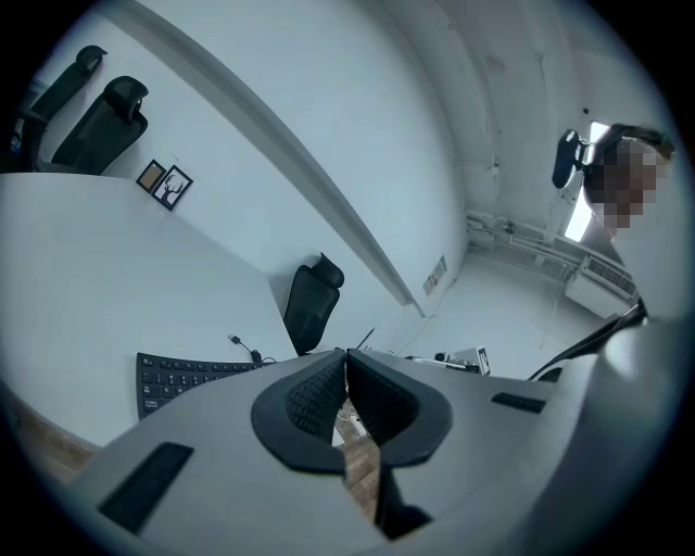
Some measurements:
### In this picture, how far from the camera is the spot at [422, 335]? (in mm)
The spot at [422, 335] sits about 2409 mm away.

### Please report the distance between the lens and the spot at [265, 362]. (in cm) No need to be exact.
Around 34 cm.

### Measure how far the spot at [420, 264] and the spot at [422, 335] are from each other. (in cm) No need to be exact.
130 cm or so.

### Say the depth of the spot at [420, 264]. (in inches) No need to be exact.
71 in, roughly.

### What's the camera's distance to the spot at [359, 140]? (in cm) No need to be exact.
I'd estimate 89 cm.

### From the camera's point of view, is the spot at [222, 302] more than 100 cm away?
No.

